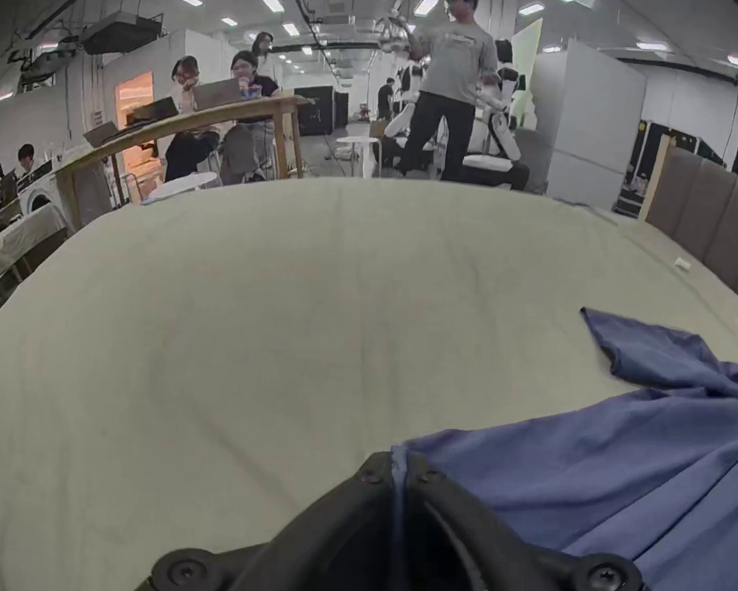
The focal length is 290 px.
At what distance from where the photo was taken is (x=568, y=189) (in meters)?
2.515

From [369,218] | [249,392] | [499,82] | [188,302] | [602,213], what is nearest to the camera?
[249,392]

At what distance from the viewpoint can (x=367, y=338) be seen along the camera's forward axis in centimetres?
25.7

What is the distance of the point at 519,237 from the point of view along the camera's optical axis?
1.545 ft

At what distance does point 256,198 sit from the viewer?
24.48 inches

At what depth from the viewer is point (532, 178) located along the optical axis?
281.6 centimetres

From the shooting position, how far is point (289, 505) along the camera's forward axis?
0.139 meters

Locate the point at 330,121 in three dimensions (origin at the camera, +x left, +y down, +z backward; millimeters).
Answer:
(1031, -4396, -6659)

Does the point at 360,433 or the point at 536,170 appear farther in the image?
the point at 536,170

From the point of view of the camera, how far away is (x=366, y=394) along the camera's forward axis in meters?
0.209

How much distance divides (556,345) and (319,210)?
44.9 cm

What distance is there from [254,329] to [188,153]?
232.1 centimetres

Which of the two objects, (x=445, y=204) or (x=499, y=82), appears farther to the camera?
(x=499, y=82)

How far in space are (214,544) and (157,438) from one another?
9.4 cm

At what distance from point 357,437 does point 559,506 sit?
133mm

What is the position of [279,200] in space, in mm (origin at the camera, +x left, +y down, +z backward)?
(191, -204, -598)

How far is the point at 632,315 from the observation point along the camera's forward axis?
29.8 cm

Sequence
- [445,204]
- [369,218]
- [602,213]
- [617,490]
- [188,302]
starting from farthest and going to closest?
[602,213] → [445,204] → [369,218] → [188,302] → [617,490]

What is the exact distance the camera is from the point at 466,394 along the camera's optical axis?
0.681 feet

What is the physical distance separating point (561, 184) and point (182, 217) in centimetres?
322.1

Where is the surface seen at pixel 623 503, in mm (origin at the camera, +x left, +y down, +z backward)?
(-150, 119, -98)

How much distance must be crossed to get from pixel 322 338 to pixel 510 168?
2.801 m

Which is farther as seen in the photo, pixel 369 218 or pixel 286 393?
pixel 369 218
